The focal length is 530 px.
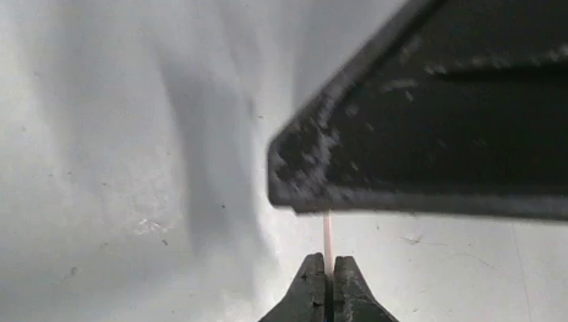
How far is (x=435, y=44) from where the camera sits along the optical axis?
85 mm

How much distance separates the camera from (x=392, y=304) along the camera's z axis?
192 millimetres

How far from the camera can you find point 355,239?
182 millimetres

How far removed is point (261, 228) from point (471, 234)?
10.8 cm

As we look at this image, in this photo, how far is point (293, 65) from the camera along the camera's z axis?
16.7 centimetres

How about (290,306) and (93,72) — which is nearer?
(290,306)

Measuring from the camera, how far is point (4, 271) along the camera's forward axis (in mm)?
122

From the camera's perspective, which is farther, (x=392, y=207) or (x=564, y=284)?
(x=564, y=284)

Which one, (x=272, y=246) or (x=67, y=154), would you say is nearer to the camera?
(x=67, y=154)

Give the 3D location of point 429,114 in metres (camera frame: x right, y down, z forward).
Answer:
(0.024, -0.008, 0.084)

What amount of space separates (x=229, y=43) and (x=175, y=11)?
0.02 meters

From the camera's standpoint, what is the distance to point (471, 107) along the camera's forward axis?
0.267 ft

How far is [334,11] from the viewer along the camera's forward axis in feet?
0.58

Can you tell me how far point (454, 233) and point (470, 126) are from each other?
143 millimetres

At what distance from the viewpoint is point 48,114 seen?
127 mm

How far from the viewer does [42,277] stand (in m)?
0.13

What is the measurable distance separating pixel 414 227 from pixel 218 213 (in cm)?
8.4

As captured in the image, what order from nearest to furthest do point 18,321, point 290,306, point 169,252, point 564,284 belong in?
1. point 290,306
2. point 18,321
3. point 169,252
4. point 564,284

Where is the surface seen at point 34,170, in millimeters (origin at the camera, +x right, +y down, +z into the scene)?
(-56, 3, 126)

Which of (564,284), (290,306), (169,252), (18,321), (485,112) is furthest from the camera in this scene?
(564,284)

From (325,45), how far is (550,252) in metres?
0.17

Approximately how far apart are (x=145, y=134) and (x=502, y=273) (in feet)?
0.58

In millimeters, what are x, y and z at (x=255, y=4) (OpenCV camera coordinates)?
(-8, -45, 159)
